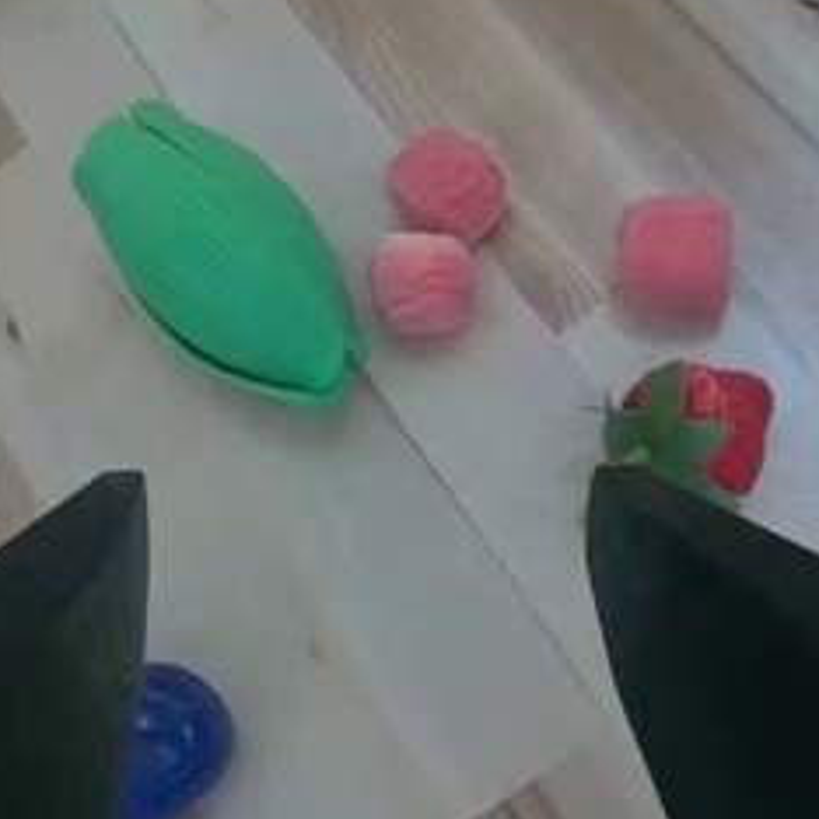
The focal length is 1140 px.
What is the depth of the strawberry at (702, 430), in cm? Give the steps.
Physical span: about 3.1 cm
Edge pixels: (612, 413), (763, 442)
Span in pixels = sqrt((763 - 612)^2 + (442 - 413)^2) = 154 px
Distance = focal length * physical span / span in pixels = 1140 * 3.1 / 154 = 22.9 cm
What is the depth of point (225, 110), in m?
0.33
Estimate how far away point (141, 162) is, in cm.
28.5
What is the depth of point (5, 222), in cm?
34.6
